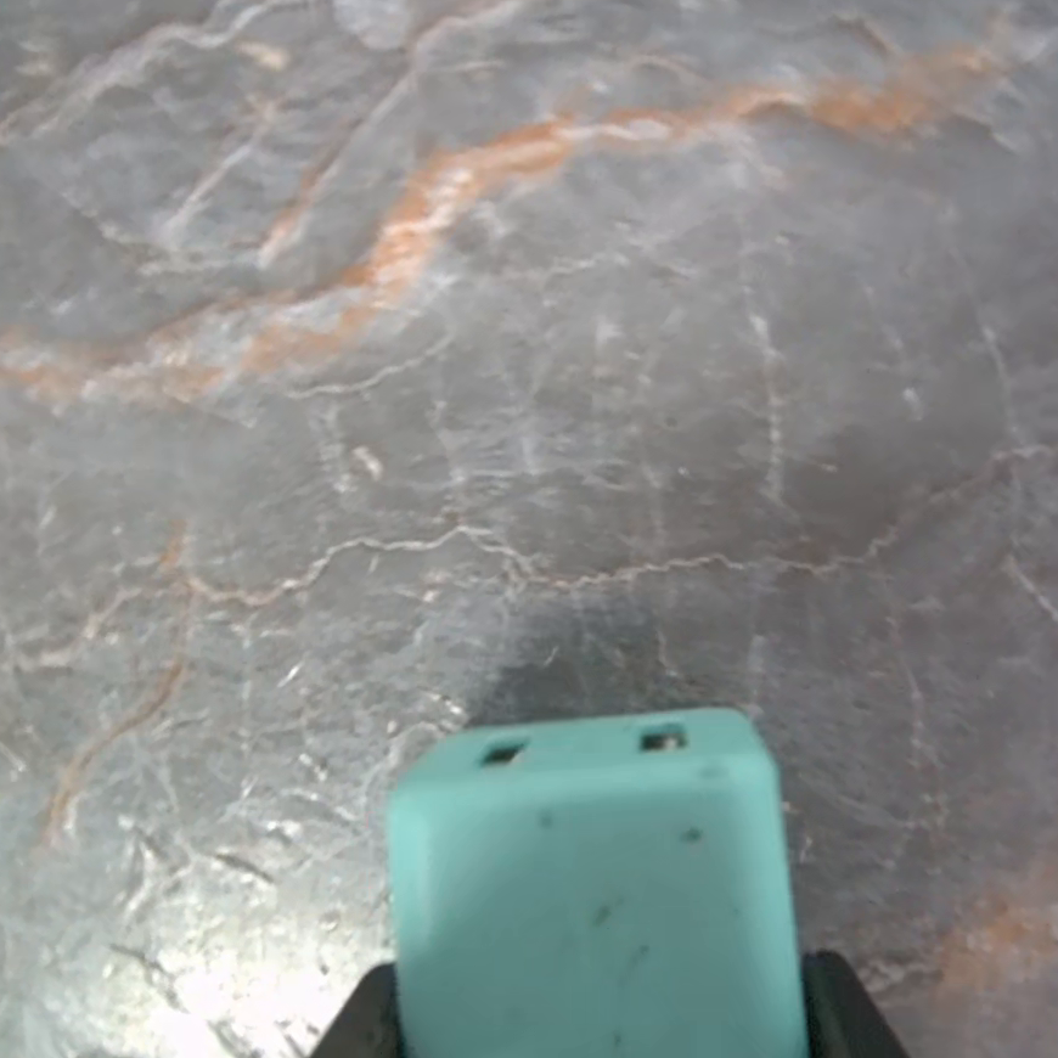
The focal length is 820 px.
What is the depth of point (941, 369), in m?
0.10
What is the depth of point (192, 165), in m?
0.11
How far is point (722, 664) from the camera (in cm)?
10.5
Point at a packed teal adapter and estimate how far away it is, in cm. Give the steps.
Location: (591, 864)
Opposite edges: (398, 998), (799, 969)
Size in the image = √((799 - 398)² + (998 - 969)²) = 402 px
Physical size ≈ 3.8 cm
Distance from the camera = focal length × physical size / size in the image = 820 × 3.8 / 402 = 7.8 cm
